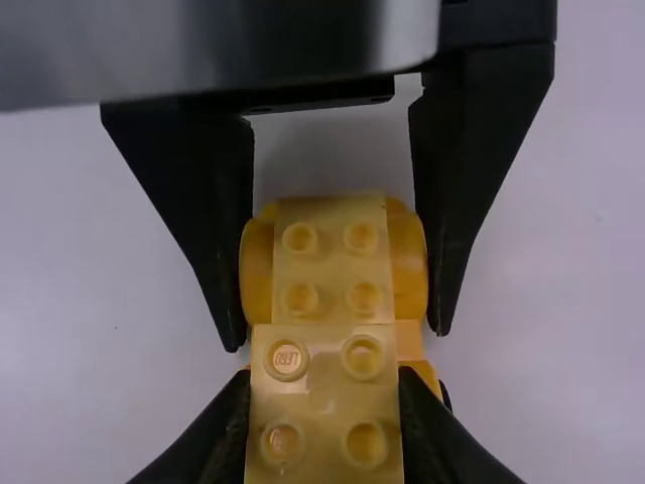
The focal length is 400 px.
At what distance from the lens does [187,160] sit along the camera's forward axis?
0.293 ft

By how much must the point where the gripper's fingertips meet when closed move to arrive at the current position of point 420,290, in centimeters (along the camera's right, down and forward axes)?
(2.6, -2.3, 1.3)

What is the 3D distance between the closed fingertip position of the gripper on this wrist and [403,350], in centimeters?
2.3

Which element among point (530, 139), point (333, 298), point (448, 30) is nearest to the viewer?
point (448, 30)

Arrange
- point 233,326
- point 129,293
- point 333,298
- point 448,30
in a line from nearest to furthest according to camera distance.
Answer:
point 448,30 → point 333,298 → point 233,326 → point 129,293

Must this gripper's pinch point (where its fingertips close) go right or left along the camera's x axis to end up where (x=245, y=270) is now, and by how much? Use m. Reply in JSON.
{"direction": "left", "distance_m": 0.023}

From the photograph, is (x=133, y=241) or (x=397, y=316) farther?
(x=133, y=241)

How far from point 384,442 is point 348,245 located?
0.151 feet

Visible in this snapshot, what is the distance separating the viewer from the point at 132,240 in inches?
6.04

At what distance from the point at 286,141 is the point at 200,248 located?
0.08 meters

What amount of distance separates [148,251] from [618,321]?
0.567ft

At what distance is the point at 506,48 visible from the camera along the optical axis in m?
0.08

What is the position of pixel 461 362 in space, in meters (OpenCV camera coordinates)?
(0.046, 0.039, 0.133)

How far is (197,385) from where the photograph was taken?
13.2 cm

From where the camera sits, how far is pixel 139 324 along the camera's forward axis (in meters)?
0.14

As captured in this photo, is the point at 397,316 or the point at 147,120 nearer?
the point at 147,120

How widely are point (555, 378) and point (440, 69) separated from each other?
107 millimetres

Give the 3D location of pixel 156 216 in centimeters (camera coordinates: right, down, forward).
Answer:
(-6.7, -1.2, 15.7)

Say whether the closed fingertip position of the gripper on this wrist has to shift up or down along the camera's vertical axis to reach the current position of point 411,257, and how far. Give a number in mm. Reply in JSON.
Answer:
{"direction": "up", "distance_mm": 32}

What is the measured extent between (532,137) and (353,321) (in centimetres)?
12.6

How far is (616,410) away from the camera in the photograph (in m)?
0.13

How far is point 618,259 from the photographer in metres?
0.15

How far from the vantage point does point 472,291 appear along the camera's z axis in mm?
142

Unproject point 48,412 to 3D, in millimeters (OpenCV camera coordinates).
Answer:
(-92, 55, 130)

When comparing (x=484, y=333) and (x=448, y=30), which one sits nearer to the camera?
(x=448, y=30)

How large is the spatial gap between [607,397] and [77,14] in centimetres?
16.5

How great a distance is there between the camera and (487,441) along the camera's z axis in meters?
0.12
